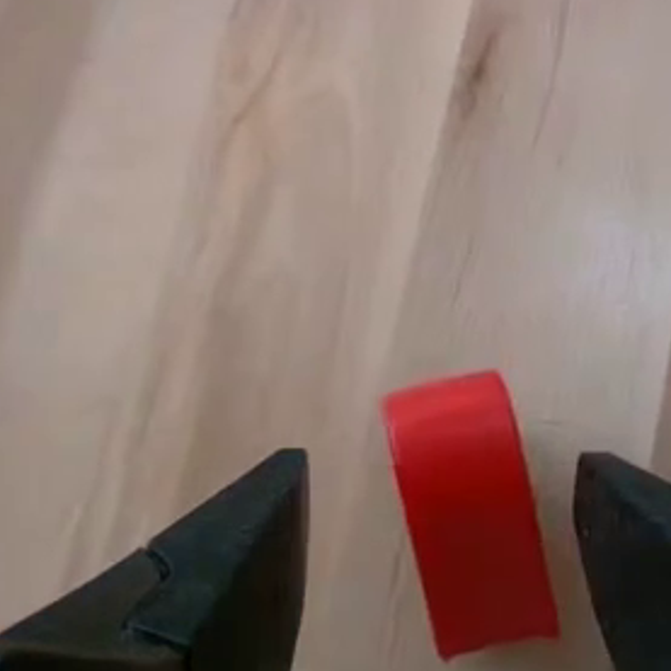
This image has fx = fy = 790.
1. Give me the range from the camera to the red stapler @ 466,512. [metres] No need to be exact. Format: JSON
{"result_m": 0.10}
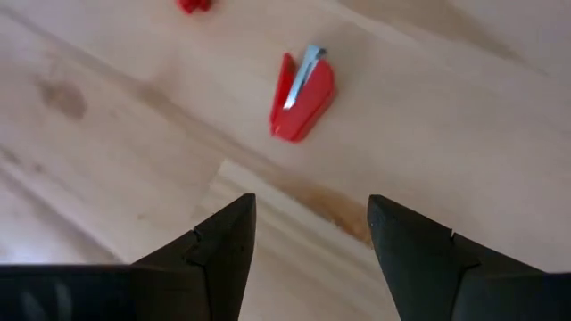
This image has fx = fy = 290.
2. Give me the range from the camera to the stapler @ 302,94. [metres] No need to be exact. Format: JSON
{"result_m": 0.13}
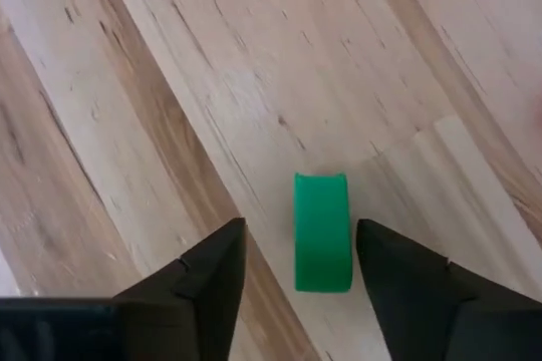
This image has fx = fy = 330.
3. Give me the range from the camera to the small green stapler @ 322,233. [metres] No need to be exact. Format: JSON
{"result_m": 0.10}
